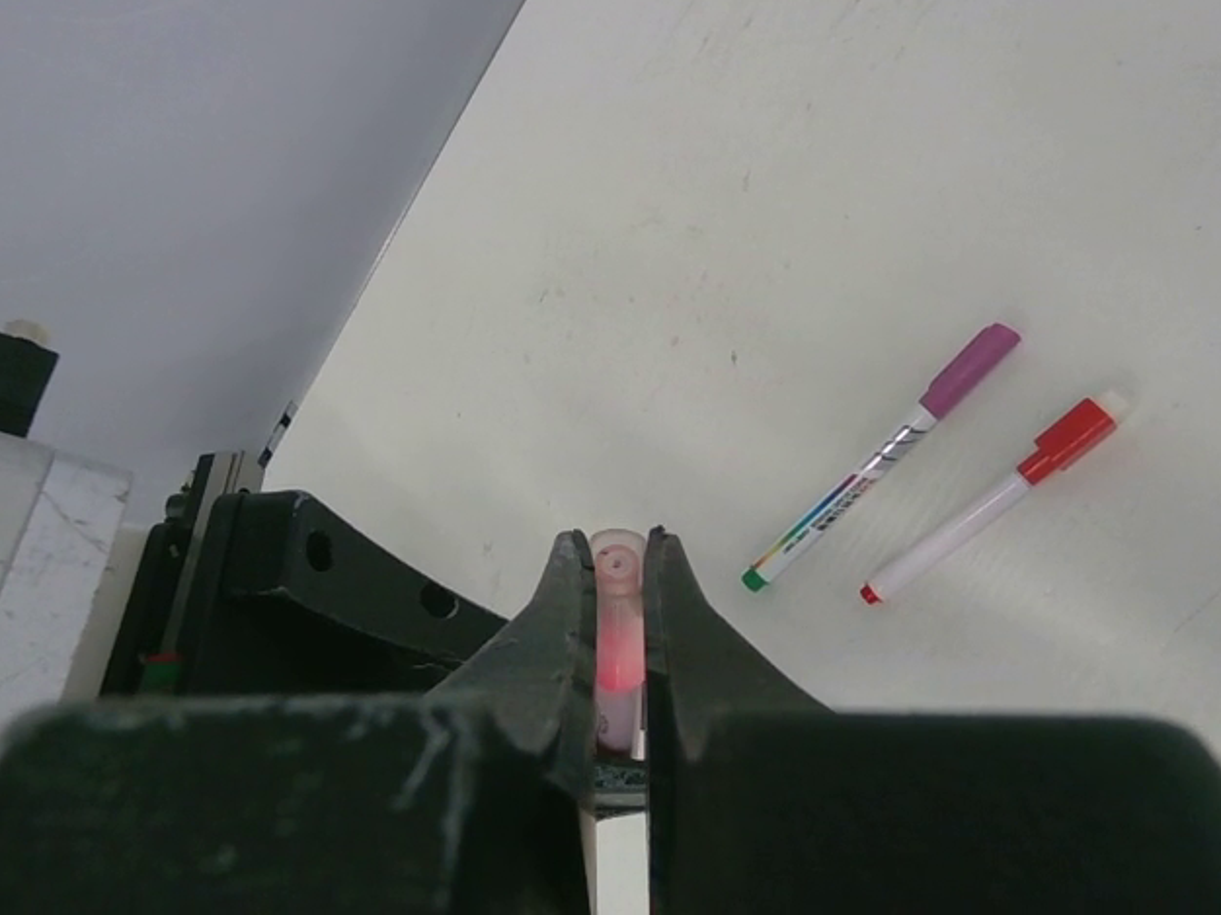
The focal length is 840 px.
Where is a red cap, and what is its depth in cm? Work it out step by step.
Pixel: (1083, 426)
Edge pixels: (1023, 475), (1105, 409)
Apparent size = sqrt((1105 - 1023)^2 + (475 - 409)^2) = 105 px
Actual size: about 3.4 cm
Distance = focal length * actual size / apparent size = 840 * 3.4 / 105 = 27.2 cm
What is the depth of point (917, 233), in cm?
34.4
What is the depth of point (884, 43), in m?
0.375
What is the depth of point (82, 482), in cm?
10.1
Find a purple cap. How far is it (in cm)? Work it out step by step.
Pixel: (995, 340)
Edge pixels: (926, 410), (1008, 328)
Apparent size = sqrt((1008 - 926)^2 + (410 - 328)^2) = 116 px
Actual size: about 4.1 cm
Distance = focal length * actual size / apparent size = 840 * 4.1 / 116 = 29.7 cm
